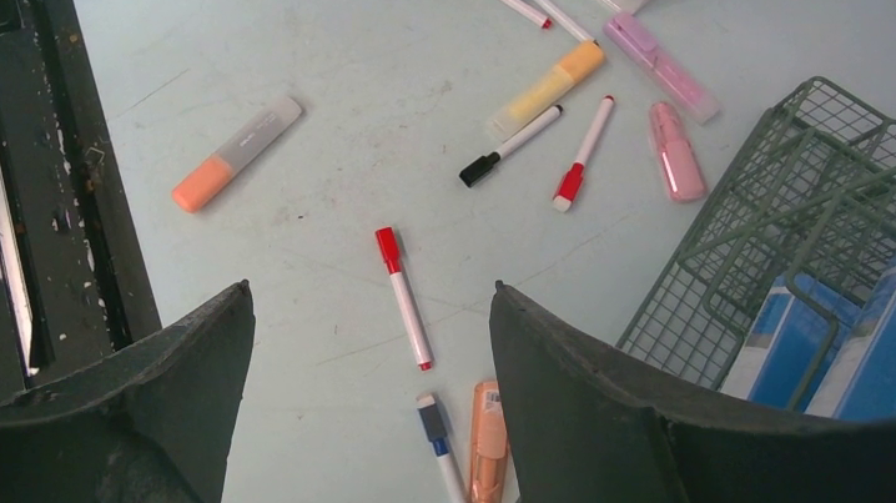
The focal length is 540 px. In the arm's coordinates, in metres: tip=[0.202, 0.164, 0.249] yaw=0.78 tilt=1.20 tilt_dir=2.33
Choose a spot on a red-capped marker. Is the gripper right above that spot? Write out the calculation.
Red-capped marker: at (384, 236)
Where the gripper would land: (354, 361)
Offset right in the image ≈ 0.021 m
Offset up in the image ≈ 0.088 m
Image right, in the arm's axes = (cos(yaw), sin(yaw)) = (cos(0.78), sin(0.78)) = (0.711, 0.703)
Image up, in the arm's axes = (-sin(yaw), cos(yaw)) = (-0.703, 0.711)
Move = offset right × image right + offset up × image up = 0.021 × (0.711, 0.703) + 0.088 × (-0.703, 0.711) = (-0.047, 0.077) m
New position = tip + move = (0.202, 0.164) + (-0.047, 0.077) = (0.155, 0.241) m
Length of the move = √((-0.047)² + 0.077²) = 0.090 m
Lined up (within 0.02 m)? 0.090 ≥ 0.02, so no
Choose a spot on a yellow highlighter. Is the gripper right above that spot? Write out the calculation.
Yellow highlighter: at (583, 59)
Where the gripper would land: (354, 361)
Offset right in the image ≈ 0.184 m
Offset up in the image ≈ 0.239 m
Image right, in the arm's axes = (cos(yaw), sin(yaw)) = (cos(0.78), sin(0.78)) = (0.711, 0.703)
Image up, in the arm's axes = (-sin(yaw), cos(yaw)) = (-0.703, 0.711)
Move = offset right × image right + offset up × image up = 0.184 × (0.711, 0.703) + 0.239 × (-0.703, 0.711) = (-0.037, 0.299) m
New position = tip + move = (0.202, 0.164) + (-0.037, 0.299) = (0.165, 0.463) m
Length of the move = √((-0.037)² + 0.299²) = 0.301 m
Lined up (within 0.02 m)? 0.301 ≥ 0.02, so no
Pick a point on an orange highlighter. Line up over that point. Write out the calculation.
Orange highlighter: at (487, 415)
Where the gripper would land: (354, 361)
Offset right in the image ≈ 0.089 m
Offset up in the image ≈ -0.036 m
Image right, in the arm's axes = (cos(yaw), sin(yaw)) = (cos(0.78), sin(0.78)) = (0.711, 0.703)
Image up, in the arm's axes = (-sin(yaw), cos(yaw)) = (-0.703, 0.711)
Move = offset right × image right + offset up × image up = 0.089 × (0.711, 0.703) + (-0.036) × (-0.703, 0.711) = (0.089, 0.037) m
New position = tip + move = (0.202, 0.164) + (0.089, 0.037) = (0.291, 0.201) m
Length of the move = √(0.089² + 0.037²) = 0.096 m
Lined up before the move (within 0.02 m)? 0.096 ≥ 0.02, so no
